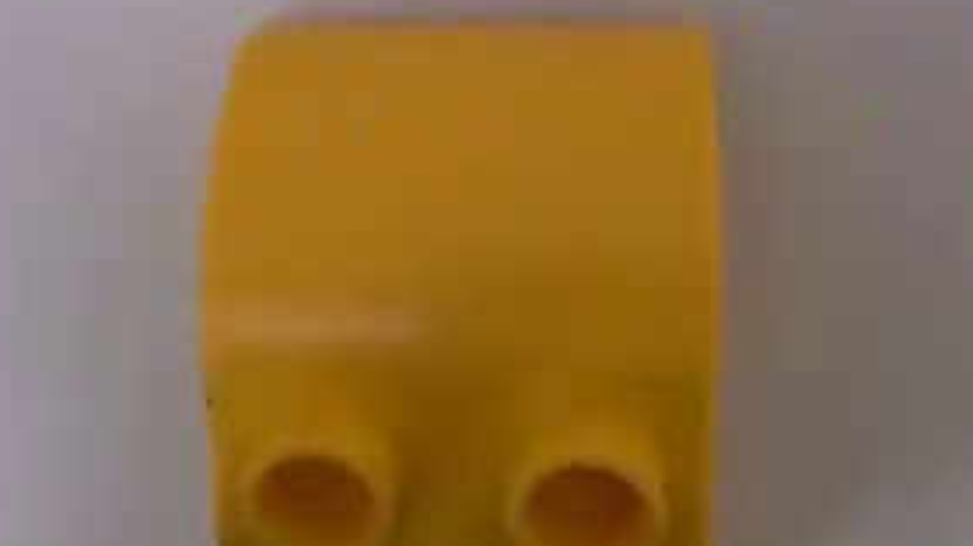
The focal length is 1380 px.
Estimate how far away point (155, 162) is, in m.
0.101
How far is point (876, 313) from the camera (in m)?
0.101
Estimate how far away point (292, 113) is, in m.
0.086
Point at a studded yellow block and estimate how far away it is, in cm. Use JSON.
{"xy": [463, 243], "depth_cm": 8.1}
